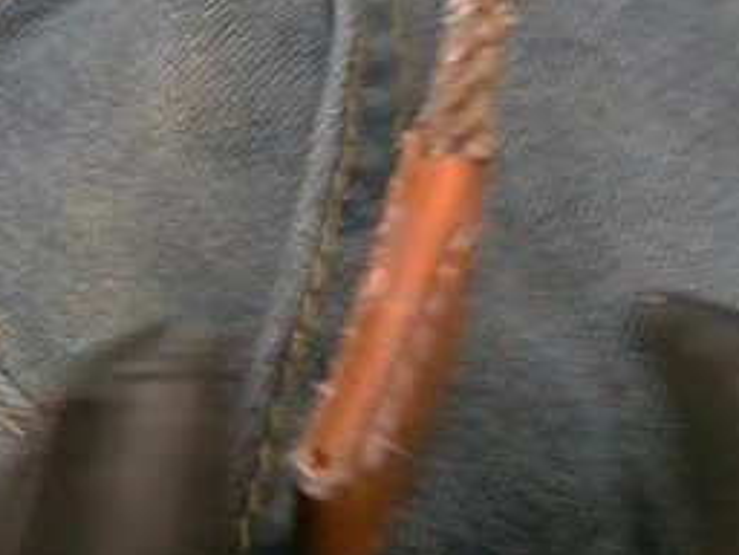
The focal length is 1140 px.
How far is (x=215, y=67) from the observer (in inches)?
4.80

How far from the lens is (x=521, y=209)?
110 mm

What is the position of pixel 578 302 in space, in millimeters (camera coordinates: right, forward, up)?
(19, 104, -2)

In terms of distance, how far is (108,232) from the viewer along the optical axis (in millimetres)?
114

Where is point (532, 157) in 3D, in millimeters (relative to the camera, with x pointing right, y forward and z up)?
(16, 114, 12)

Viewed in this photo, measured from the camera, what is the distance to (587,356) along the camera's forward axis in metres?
0.10

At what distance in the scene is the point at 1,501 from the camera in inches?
2.74

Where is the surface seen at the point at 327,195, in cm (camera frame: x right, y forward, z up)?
(-0.4, 11.1, 0.8)

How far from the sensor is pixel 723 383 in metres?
0.08

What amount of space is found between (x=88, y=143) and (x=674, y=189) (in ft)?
0.20

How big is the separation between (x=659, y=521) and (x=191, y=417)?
44 millimetres

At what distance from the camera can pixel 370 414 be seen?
8.3 cm

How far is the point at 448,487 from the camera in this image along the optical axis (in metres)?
0.10

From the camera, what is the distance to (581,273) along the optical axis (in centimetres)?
10.7

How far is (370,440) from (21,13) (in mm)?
74
